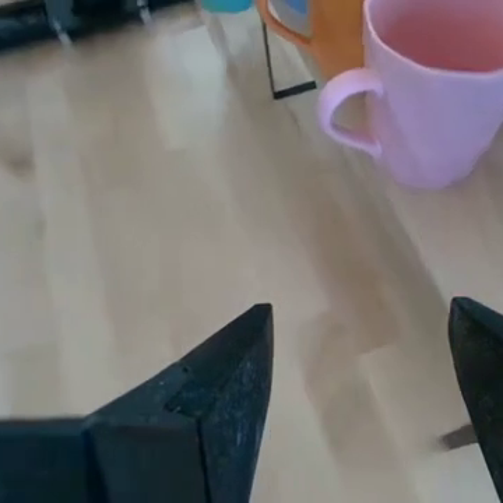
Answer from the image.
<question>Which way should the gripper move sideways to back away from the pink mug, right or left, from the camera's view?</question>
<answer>left</answer>
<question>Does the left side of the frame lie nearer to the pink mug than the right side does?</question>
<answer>no</answer>
